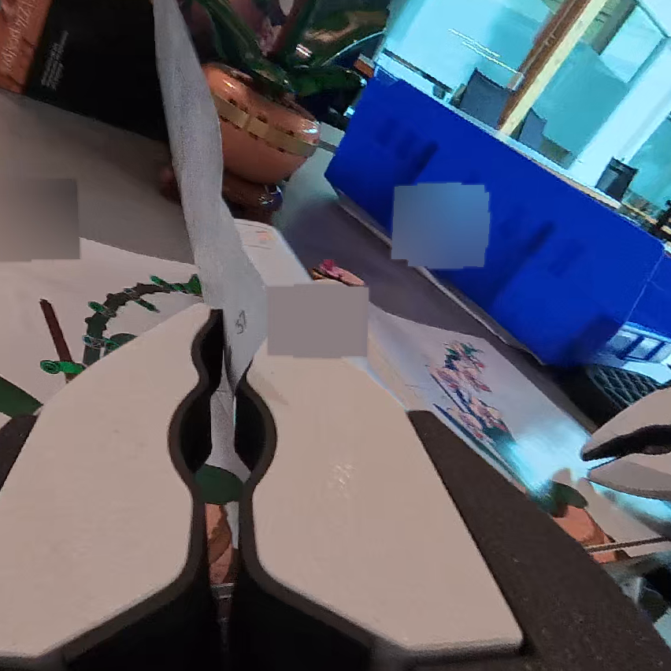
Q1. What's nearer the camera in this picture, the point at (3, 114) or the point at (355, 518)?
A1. The point at (355, 518)

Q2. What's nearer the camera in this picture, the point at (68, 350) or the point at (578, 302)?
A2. The point at (68, 350)

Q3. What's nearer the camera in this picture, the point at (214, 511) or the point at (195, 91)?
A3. The point at (195, 91)

